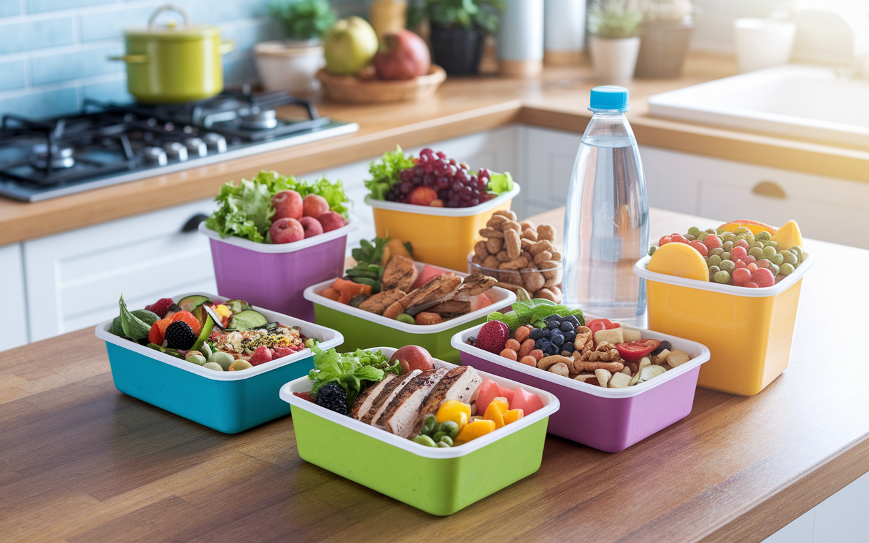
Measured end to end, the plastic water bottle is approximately 21.2 cm.
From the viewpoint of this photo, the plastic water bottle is 129.6 cm away.
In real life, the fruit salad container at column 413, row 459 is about 18.1 cm long.
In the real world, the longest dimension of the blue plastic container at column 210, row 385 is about 19.2 cm.
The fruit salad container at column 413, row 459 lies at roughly 102.2 cm from the camera.
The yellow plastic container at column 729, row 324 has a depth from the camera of 118.2 cm.
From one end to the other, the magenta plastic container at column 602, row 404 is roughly 18.6 cm.
